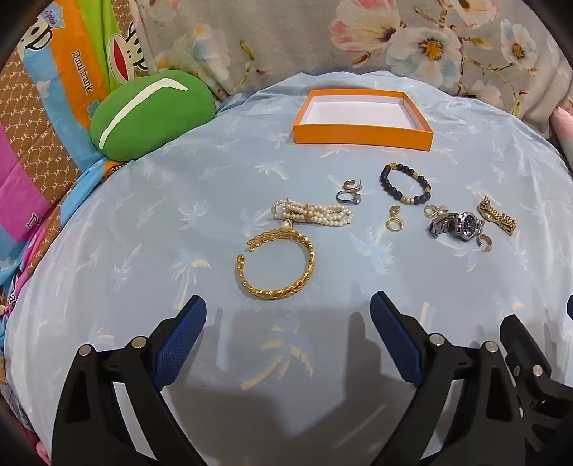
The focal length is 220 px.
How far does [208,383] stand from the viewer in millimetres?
105

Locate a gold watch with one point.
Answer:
(496,215)

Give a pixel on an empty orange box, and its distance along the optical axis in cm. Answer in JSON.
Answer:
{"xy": [362, 137], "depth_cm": 27.4}

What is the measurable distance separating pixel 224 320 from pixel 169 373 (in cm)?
7.1

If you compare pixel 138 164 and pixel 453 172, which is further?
pixel 138 164

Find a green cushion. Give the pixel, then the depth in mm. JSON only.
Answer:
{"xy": [150, 113], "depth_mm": 401}

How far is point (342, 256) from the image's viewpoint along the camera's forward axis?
0.524 feet

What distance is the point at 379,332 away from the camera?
3.89 inches

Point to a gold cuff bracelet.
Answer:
[278,264]

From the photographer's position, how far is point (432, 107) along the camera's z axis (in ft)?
1.126

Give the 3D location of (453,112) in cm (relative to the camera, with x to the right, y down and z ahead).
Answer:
(36.7, -26.5, 32.3)

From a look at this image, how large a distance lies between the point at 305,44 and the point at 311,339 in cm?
59.9

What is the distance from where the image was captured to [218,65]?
0.459m

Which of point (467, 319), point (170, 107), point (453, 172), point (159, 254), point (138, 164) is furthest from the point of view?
point (170, 107)

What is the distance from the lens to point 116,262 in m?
0.191

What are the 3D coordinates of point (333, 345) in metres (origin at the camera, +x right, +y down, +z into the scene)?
(0.028, 0.066, 0.116)

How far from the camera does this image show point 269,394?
9.9cm

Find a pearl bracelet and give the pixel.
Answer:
(312, 212)

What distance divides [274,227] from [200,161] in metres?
0.214

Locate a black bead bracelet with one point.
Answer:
(405, 184)

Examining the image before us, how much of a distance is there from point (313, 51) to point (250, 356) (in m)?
0.614

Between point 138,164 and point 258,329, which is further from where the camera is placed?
point 138,164

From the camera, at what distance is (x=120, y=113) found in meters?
0.360
